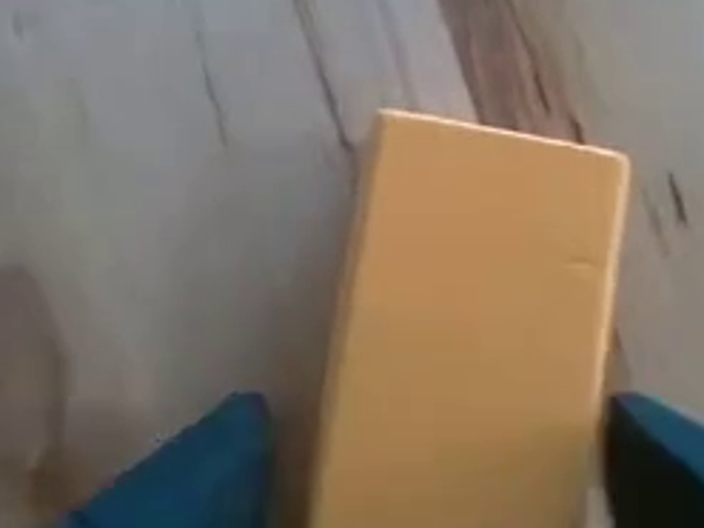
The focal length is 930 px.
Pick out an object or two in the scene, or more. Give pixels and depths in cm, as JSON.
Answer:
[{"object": "orange-yellow bar block", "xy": [460, 443], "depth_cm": 9.8}]

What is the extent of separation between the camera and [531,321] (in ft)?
0.329

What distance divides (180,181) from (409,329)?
0.117 ft

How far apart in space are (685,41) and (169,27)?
0.220 feet

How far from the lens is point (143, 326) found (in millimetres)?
112

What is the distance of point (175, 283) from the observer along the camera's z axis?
0.113 meters

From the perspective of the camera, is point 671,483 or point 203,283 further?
point 203,283

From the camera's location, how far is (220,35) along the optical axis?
11.7 cm

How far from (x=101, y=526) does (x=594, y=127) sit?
0.079 metres

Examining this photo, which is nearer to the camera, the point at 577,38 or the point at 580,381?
the point at 580,381

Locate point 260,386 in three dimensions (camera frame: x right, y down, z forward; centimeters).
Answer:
(-1.1, 1.5, 11.2)

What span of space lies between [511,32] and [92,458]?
0.245 feet

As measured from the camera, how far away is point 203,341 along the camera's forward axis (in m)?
0.112

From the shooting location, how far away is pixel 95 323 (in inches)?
4.39

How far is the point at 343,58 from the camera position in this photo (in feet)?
0.387

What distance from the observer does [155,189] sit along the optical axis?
0.114m

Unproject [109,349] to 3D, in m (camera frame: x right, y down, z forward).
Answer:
(-0.029, 0.010, 0.111)
